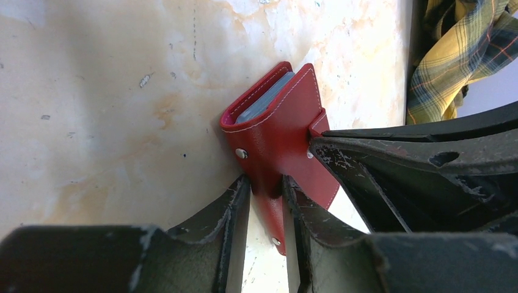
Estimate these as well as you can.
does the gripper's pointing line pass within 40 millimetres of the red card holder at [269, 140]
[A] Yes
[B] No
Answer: A
